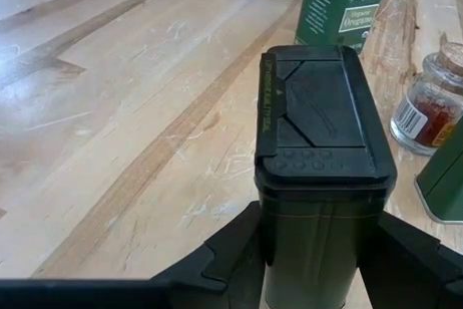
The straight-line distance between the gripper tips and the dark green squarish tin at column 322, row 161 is 1.8 in.
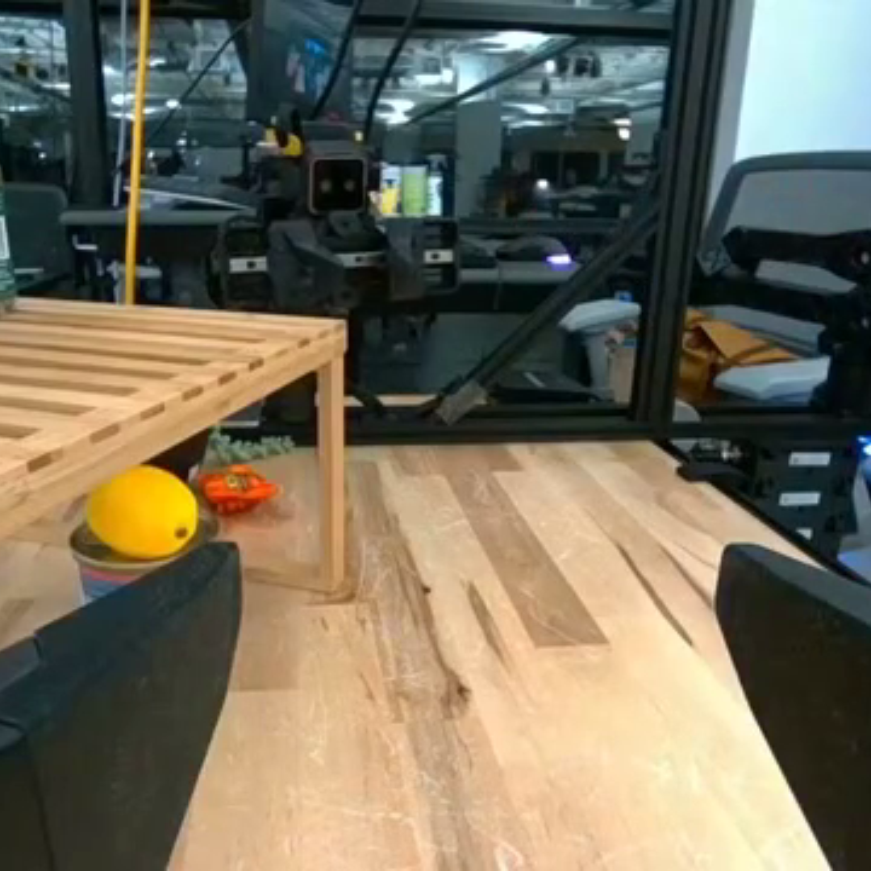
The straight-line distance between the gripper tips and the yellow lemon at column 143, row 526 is 13.5 in.
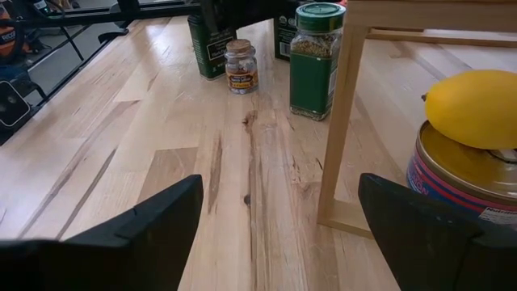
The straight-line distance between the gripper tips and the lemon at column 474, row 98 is 5.7 in.
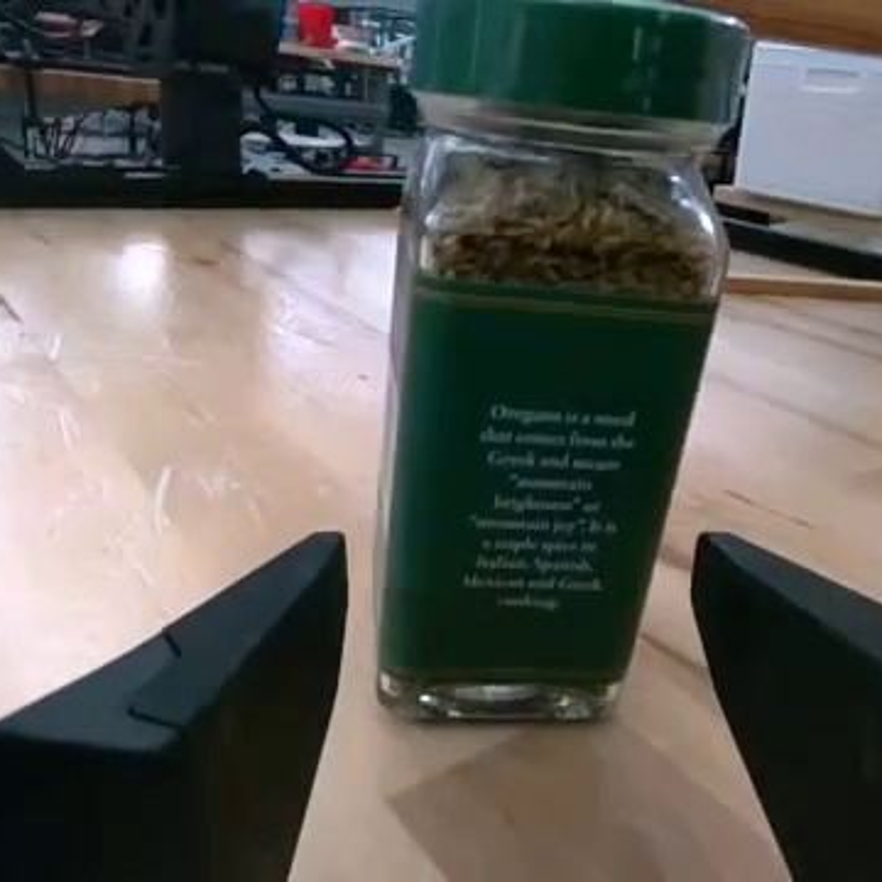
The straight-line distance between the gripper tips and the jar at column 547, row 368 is 1.1 in.
